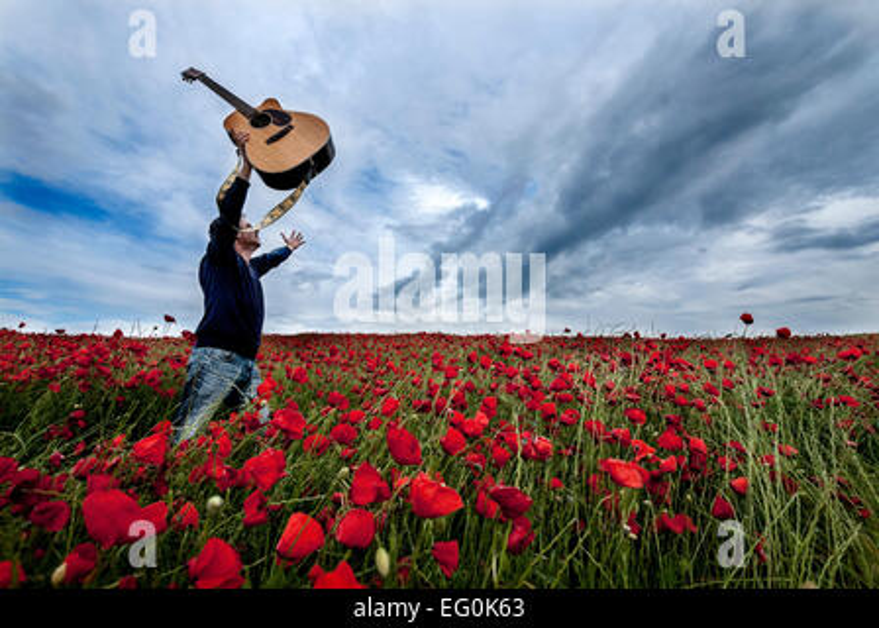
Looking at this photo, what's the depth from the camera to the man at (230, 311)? about 222.8 cm
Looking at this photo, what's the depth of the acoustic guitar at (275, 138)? about 312.8 cm
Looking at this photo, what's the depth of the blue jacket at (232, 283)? about 225.8 cm
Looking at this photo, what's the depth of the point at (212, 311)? about 221.1 cm
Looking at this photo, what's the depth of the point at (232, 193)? about 203.6 cm
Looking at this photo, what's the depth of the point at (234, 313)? about 224.0 cm
